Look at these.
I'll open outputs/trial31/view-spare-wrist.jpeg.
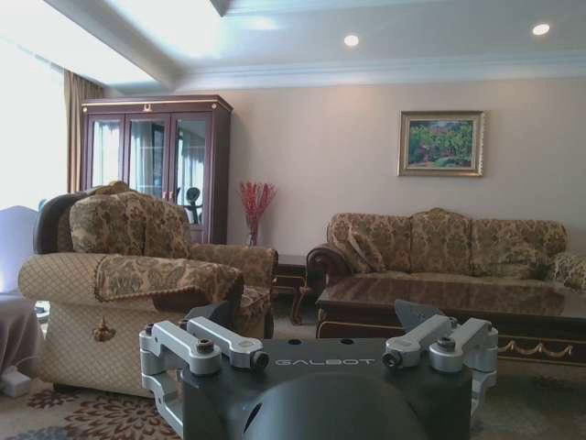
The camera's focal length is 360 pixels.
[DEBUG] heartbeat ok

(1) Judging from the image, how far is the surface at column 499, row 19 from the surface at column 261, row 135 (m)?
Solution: Looks like 2.37 metres.
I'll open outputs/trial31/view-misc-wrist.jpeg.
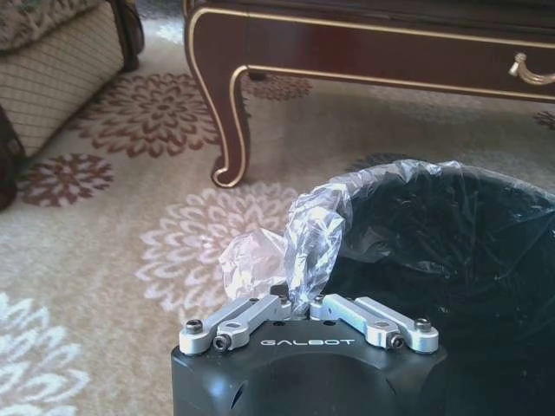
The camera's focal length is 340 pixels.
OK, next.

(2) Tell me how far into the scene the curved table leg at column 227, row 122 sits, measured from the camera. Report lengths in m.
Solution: 0.76 metres or so.
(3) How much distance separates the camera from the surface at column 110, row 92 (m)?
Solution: That's 1.21 metres.
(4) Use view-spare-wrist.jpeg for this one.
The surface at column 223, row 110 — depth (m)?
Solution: Roughly 3.76 metres.
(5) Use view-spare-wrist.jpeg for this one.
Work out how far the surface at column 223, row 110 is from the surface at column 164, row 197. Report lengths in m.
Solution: Approximately 1.09 metres.
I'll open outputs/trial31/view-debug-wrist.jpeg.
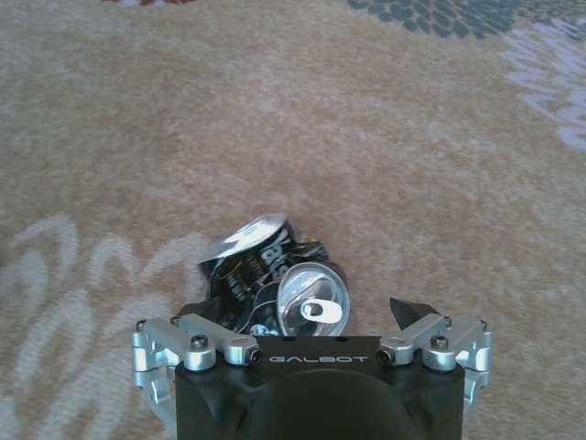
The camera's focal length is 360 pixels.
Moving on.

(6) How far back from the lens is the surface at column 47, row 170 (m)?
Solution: Estimated at 0.29 metres.
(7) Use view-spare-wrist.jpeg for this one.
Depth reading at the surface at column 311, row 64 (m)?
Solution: The depth is 3.78 metres.
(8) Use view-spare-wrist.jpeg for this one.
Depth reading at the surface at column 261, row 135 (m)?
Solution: It's roughly 3.92 metres from the lens.
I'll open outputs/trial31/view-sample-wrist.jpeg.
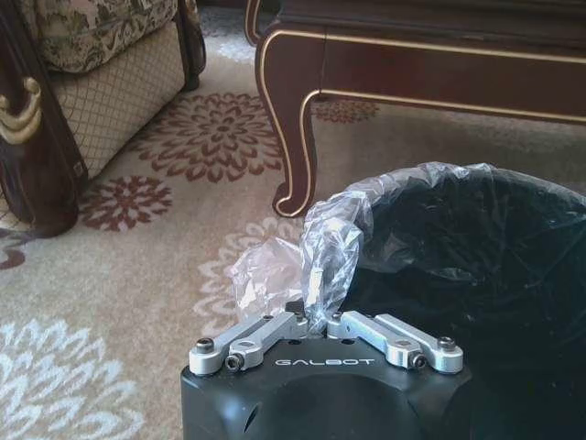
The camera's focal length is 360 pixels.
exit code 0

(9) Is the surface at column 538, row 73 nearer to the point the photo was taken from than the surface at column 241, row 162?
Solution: yes
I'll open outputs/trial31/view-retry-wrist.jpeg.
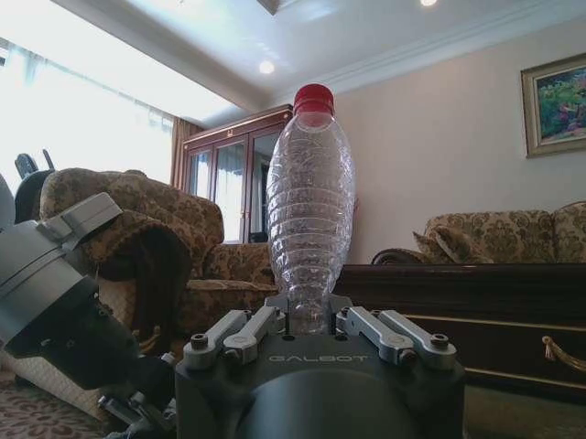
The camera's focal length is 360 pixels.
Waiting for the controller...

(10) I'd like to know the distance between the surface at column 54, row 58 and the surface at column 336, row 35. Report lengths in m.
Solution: Best guess: 2.45 metres.
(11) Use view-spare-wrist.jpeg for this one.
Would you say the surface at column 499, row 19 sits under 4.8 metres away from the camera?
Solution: yes
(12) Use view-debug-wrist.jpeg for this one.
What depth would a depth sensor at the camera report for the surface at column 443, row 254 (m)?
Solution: 0.29 metres from the camera.
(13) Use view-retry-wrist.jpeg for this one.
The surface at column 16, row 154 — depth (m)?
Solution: Somewhere near 2.91 metres.
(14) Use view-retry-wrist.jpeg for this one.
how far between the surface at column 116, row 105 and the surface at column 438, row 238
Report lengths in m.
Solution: Just about 3.36 metres.
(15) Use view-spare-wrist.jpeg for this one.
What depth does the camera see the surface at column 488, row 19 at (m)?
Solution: That's 2.90 metres.
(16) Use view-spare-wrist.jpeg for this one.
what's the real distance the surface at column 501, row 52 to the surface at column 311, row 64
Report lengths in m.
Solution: Approximately 1.84 metres.
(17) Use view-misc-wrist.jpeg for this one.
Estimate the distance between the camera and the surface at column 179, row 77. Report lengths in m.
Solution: It's roughly 1.35 metres from the lens.
